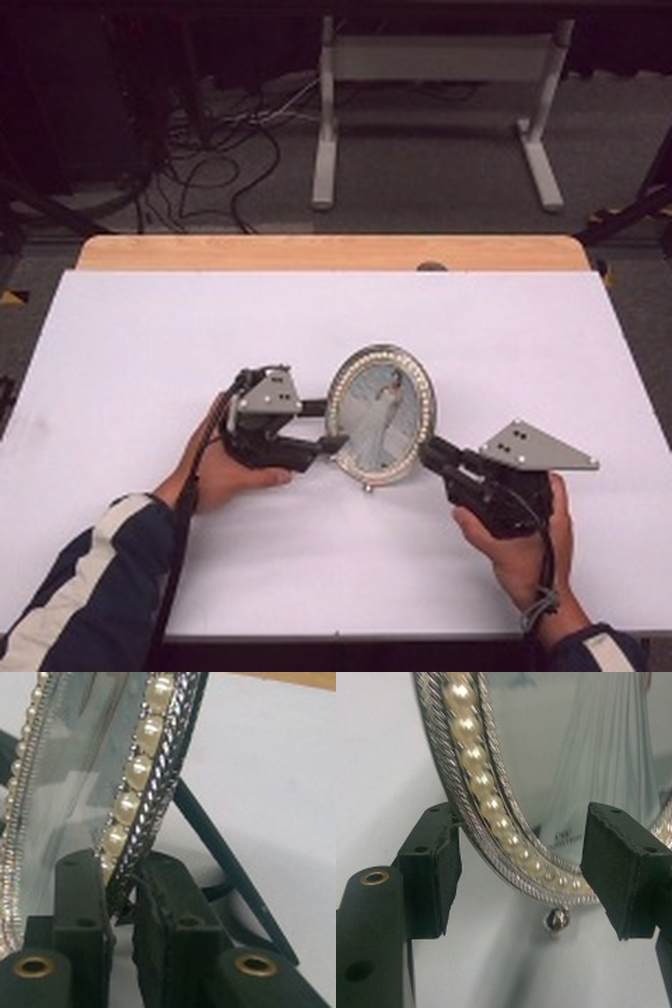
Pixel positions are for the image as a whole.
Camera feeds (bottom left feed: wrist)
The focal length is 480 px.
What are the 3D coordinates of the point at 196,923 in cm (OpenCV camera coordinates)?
(0.4, 1.3, 7.8)

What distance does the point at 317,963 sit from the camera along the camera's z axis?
0.688 ft

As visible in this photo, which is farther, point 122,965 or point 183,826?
point 183,826

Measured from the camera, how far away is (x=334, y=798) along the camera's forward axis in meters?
0.301

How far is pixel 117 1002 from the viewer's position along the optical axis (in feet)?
0.613

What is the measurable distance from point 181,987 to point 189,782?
23.8 cm

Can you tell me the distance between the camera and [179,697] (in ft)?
0.309

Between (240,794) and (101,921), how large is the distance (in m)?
0.234

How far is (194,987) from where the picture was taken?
0.254 ft

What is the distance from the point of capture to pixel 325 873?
25.2 cm

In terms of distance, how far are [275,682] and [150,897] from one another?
1.244ft

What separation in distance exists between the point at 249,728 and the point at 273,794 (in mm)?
83

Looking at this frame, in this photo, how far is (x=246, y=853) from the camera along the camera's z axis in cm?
26.0

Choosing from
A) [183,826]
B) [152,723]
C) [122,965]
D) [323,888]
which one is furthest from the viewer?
[183,826]

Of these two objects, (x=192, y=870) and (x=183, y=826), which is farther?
(x=183, y=826)

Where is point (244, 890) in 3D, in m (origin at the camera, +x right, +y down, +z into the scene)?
(0.030, 0.021, 0.205)

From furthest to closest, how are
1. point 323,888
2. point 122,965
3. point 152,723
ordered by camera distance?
point 323,888 > point 122,965 > point 152,723

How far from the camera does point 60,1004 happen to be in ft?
0.191

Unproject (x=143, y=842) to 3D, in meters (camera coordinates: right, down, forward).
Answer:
(-0.005, 0.001, 0.099)

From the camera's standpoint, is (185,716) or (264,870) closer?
(185,716)

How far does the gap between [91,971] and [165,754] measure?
0.146ft

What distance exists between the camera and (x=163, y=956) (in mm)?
77
